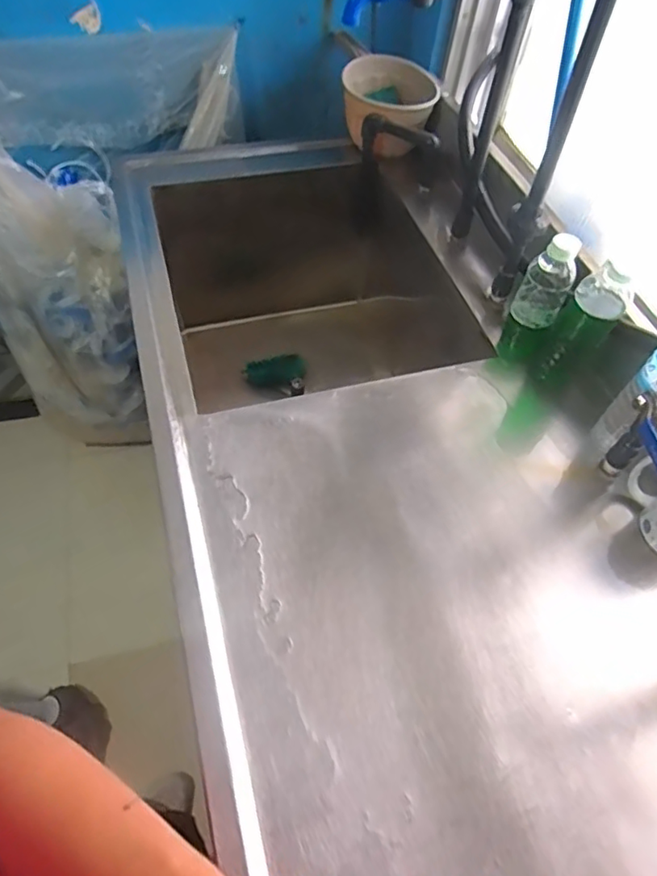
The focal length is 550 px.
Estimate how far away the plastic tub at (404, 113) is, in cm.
104.7
